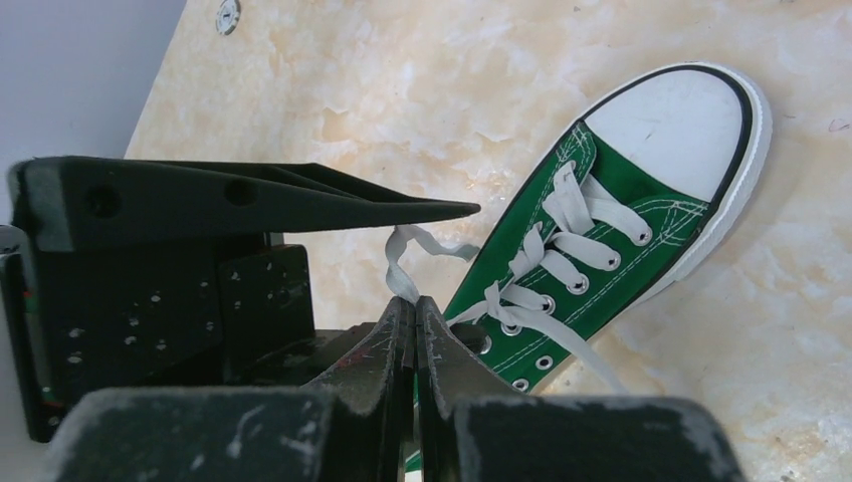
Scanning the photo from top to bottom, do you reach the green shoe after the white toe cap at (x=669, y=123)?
Yes.
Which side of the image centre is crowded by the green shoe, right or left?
Right.
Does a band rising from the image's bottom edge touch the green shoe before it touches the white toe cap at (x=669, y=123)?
Yes.
